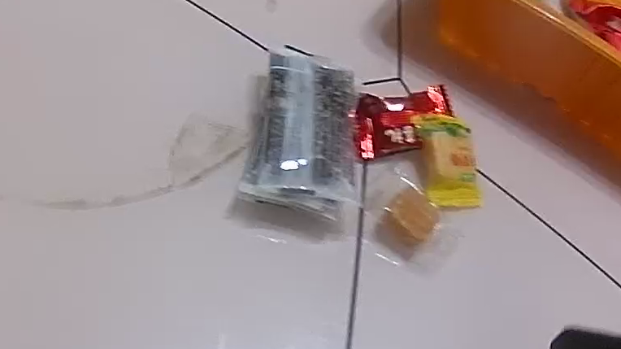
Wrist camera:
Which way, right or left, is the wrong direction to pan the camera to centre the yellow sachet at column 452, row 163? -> left
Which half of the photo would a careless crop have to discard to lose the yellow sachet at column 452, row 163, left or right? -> right
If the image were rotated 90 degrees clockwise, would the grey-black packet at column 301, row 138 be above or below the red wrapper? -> above
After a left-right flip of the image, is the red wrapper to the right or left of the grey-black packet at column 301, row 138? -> left
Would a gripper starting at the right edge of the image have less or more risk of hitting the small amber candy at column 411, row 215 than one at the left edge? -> more
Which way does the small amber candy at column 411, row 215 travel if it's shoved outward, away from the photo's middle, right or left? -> right
